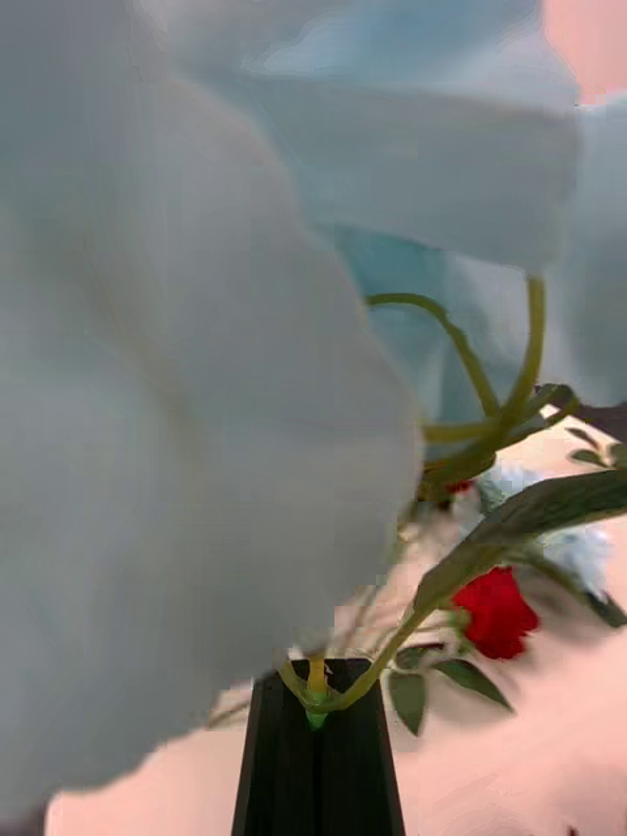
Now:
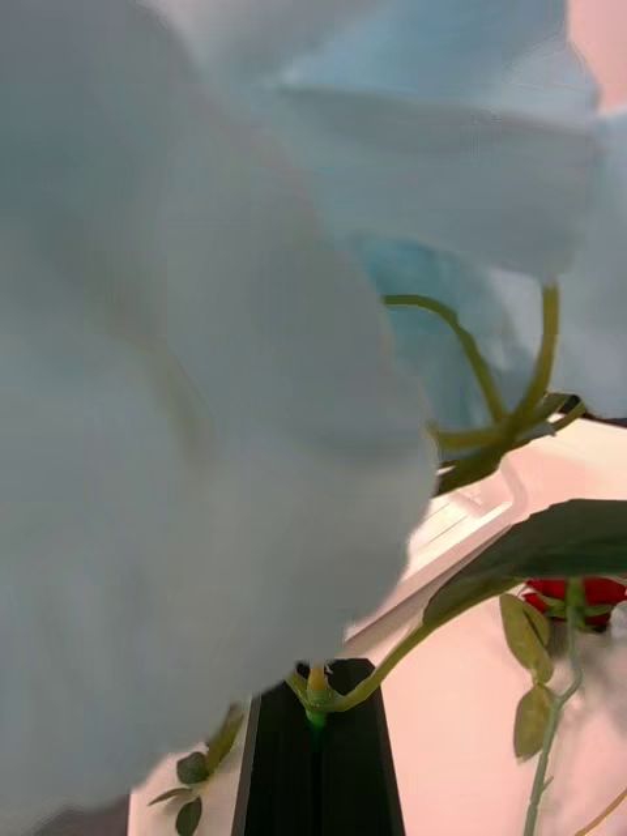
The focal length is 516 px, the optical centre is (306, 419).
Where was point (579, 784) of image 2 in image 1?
[401, 589]
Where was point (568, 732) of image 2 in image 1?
[404, 563]
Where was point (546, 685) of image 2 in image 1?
[399, 536]
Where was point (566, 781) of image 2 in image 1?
[394, 587]
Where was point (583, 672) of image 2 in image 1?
[425, 532]
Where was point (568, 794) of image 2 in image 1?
[393, 593]
